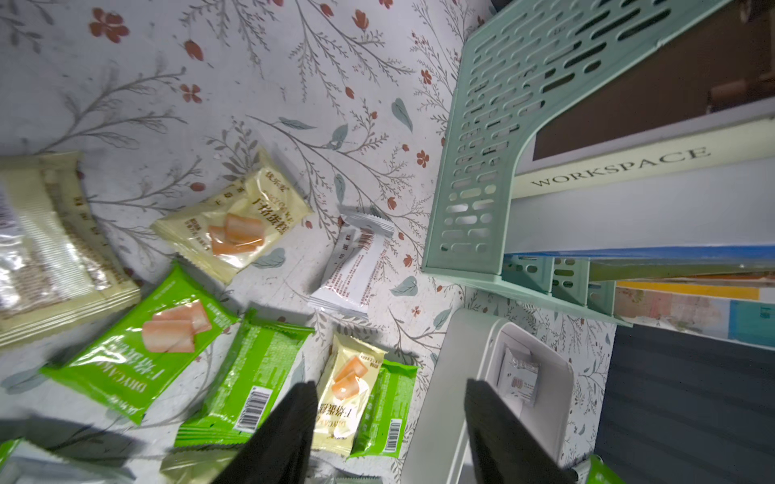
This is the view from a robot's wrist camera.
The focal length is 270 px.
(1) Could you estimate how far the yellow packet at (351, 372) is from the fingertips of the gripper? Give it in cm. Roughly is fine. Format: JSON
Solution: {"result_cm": 13}
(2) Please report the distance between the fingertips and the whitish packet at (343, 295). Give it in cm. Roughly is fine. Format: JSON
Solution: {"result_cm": 12}
